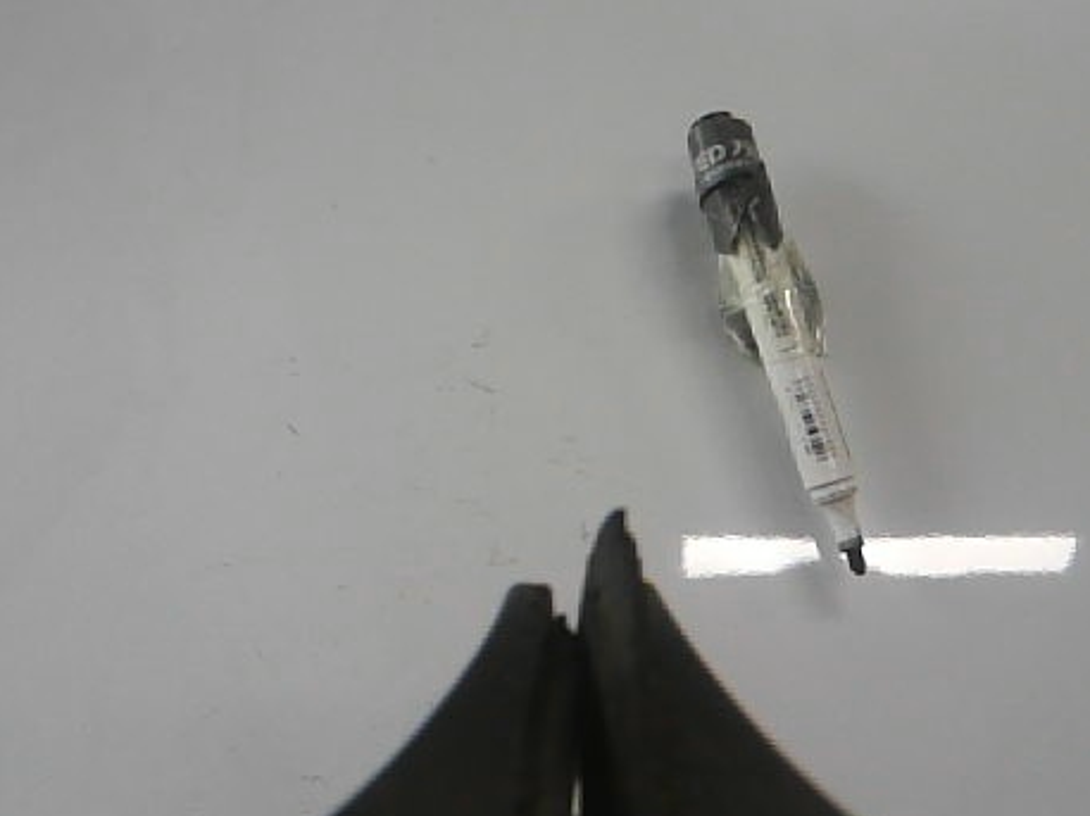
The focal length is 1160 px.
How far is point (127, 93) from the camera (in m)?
0.37
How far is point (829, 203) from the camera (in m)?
0.36
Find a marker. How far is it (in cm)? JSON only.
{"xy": [772, 310], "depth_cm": 32.4}
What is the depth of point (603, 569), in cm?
12.0
